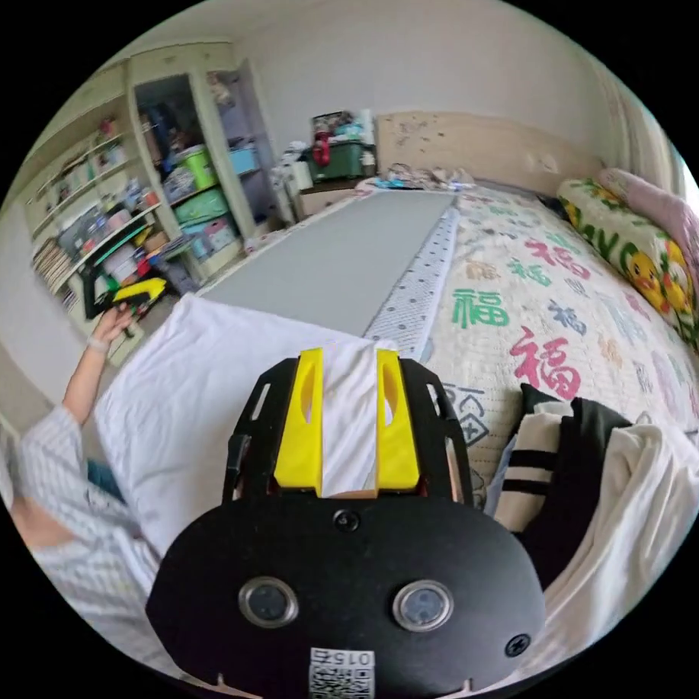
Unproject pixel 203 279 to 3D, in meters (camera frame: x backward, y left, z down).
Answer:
(-2.231, 1.813, -0.881)

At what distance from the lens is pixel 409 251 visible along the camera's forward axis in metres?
0.599

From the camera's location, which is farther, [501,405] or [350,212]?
[350,212]

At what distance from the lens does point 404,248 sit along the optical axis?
0.612 metres

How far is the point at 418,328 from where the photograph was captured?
38.6cm

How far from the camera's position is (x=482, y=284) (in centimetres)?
46.3

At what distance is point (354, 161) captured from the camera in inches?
70.51

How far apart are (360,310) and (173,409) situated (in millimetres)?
433

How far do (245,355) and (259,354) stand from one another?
1.26 inches

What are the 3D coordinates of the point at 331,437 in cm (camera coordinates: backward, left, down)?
(-28.0, 2.5, 12.0)

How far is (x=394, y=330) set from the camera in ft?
1.272

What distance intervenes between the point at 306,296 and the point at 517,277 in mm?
571

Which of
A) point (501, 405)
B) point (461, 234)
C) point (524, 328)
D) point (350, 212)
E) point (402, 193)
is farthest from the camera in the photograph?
point (402, 193)

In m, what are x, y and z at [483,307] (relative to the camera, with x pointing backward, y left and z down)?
(-0.408, -0.290, -0.092)

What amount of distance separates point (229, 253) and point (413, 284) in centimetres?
306.2

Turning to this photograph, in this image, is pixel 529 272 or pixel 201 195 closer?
pixel 529 272

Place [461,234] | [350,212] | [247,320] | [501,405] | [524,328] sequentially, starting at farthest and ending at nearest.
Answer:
[350,212], [461,234], [247,320], [524,328], [501,405]

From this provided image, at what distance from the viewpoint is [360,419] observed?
29.3 centimetres

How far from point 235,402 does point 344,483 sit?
220mm

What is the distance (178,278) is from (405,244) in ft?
7.781

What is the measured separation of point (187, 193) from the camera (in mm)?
1740

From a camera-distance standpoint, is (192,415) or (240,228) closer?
(192,415)

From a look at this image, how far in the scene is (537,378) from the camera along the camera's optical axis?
277 mm
